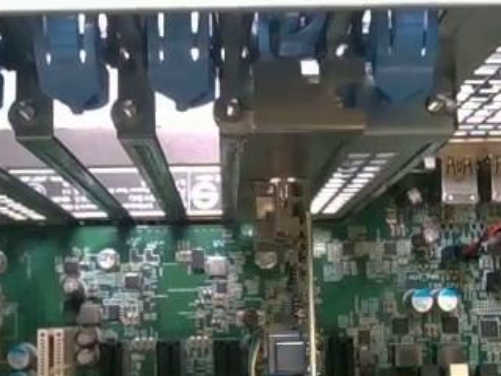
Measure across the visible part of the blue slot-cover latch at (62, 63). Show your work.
Actual size: about 1.1 cm
Edge pixels: (38, 68), (102, 57)
Size in the image = sqrt((102 - 38)^2 + (68 - 57)^2) = 65 px
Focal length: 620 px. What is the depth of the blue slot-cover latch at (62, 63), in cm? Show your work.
Distance = focal length * actual size / size in the image = 620 * 1.1 / 65 = 10.5 cm
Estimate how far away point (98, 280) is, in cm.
22.8
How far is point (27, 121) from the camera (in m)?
0.122
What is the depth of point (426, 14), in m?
0.106
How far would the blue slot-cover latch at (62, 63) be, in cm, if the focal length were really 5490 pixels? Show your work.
Distance = focal length * actual size / size in the image = 5490 * 1.1 / 65 = 92.9 cm
